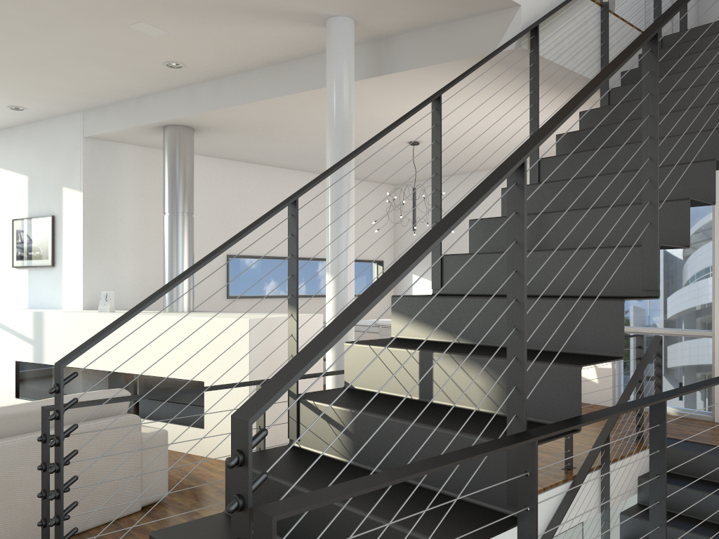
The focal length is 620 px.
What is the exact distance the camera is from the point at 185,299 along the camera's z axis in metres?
4.52

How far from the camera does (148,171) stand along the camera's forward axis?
523 cm

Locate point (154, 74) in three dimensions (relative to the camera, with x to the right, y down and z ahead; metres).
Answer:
(-1.33, -1.37, 4.04)

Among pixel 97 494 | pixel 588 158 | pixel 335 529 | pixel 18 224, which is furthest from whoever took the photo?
pixel 18 224

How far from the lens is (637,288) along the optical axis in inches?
77.6

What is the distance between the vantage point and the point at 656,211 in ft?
6.30

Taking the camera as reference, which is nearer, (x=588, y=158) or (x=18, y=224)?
(x=588, y=158)

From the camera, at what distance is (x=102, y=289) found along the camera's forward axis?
4977 millimetres

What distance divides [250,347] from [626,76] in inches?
108

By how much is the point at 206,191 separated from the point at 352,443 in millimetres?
4178

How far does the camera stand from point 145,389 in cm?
404

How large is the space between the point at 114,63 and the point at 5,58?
0.63m

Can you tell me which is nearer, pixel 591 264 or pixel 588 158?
pixel 591 264

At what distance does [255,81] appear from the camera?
3.93m

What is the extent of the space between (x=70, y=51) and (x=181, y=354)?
74.9 inches

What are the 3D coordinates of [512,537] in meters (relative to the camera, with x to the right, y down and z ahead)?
(0.73, 1.21, 2.99)

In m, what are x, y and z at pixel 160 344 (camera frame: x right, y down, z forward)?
(-1.27, 0.38, 3.97)

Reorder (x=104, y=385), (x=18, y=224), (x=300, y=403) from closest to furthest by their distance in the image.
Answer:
(x=300, y=403) → (x=104, y=385) → (x=18, y=224)

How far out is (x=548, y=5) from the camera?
3203 millimetres

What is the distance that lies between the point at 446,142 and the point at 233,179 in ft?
6.62

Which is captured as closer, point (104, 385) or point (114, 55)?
point (114, 55)

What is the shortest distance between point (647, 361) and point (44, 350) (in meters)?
4.20

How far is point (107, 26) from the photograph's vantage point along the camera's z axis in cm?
328
